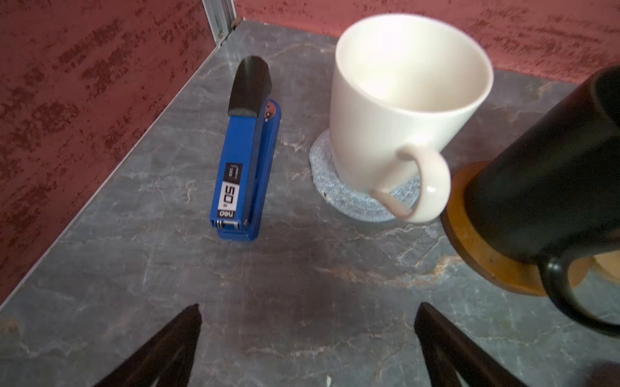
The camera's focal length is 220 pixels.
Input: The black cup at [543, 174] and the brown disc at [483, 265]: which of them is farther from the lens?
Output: I think the brown disc.
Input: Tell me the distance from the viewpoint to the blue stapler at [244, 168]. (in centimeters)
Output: That's 16.6 cm.
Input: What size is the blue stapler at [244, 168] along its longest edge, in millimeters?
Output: It comes to about 151 mm.
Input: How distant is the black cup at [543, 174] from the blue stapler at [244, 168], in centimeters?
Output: 18.8 cm or so.
